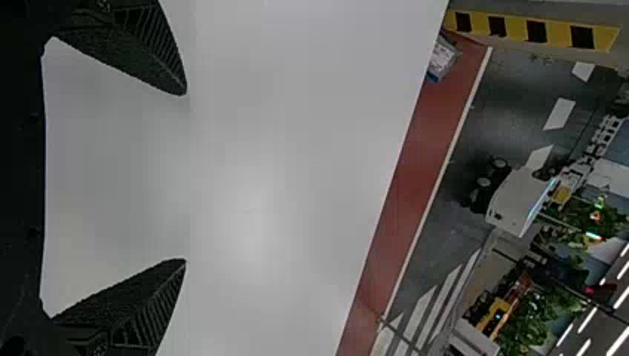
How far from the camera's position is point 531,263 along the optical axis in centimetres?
816.6

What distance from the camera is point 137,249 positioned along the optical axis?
23.6cm

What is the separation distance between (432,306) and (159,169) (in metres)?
5.372

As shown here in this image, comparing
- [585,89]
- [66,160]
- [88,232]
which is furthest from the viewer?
[585,89]

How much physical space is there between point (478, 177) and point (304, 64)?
13.308 feet

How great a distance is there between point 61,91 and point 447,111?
260.3 centimetres

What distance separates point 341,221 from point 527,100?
449.3 centimetres

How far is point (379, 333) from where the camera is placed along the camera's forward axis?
11.738 ft

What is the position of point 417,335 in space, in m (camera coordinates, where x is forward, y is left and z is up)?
(4.916, -1.584, -2.455)

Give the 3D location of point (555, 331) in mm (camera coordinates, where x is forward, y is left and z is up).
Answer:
(9063, -6863, -4417)

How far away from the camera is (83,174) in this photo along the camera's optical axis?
0.190 metres

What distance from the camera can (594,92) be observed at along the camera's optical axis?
721.3cm

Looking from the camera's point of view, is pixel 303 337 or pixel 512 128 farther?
pixel 512 128

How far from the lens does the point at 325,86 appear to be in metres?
0.297

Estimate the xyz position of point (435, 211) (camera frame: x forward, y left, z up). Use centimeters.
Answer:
(320.8, -120.6, -34.7)

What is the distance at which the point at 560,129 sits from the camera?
6.352 metres

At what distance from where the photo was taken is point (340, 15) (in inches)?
10.74

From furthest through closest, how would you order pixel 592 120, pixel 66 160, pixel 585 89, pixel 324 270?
pixel 592 120 > pixel 585 89 > pixel 324 270 > pixel 66 160

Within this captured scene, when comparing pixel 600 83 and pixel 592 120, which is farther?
pixel 592 120

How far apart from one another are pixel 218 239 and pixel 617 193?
14122 mm

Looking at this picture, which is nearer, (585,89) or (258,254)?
(258,254)

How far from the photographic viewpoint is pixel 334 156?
1.155 feet

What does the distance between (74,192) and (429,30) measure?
1.236ft
